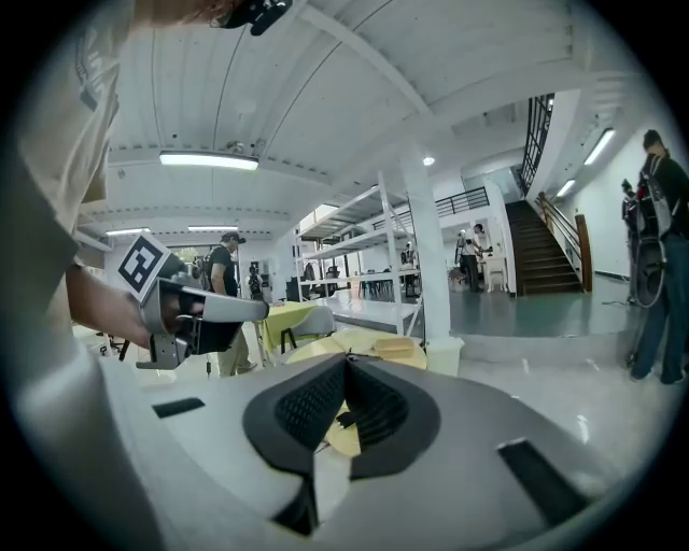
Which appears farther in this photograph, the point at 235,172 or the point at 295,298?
the point at 295,298

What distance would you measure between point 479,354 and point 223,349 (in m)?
2.118

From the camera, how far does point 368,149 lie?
2051 mm

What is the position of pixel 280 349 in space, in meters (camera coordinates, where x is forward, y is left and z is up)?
(1.395, 0.607, -0.765)

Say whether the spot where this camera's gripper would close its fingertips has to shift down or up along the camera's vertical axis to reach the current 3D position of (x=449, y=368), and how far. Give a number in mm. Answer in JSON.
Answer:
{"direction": "down", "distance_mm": 800}

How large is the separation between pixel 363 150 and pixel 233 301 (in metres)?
2.717

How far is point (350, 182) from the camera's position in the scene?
8.533ft

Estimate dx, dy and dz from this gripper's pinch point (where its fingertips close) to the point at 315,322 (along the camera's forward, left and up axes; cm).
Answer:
(143.7, 27.2, -47.5)

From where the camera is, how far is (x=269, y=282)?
519.5 centimetres

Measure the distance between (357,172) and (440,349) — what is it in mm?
2509

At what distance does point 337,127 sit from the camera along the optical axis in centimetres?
168.2

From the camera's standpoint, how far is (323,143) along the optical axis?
1.946 meters

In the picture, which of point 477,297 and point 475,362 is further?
point 477,297

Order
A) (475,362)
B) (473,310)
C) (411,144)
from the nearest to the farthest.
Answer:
(475,362) < (411,144) < (473,310)

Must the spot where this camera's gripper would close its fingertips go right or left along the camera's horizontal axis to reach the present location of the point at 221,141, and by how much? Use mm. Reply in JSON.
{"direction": "left", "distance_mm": 1547}

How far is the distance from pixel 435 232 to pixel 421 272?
0.450 metres

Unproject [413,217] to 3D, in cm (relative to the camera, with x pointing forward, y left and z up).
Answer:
(167.2, -76.9, 56.4)

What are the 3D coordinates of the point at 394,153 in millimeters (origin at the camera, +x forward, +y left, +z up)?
(1829, -663, 1527)

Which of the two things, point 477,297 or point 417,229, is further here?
point 477,297

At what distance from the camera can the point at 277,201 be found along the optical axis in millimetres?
3495

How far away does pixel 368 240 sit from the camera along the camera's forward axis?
6.162 ft

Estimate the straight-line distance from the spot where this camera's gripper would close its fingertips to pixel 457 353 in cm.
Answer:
153.1

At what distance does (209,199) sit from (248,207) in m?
0.931

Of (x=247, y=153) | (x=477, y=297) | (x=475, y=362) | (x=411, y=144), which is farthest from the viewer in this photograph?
(x=477, y=297)

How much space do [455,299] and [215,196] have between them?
5353 millimetres

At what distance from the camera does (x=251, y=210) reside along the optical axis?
363.9cm

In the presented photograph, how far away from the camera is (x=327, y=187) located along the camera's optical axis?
2.930m
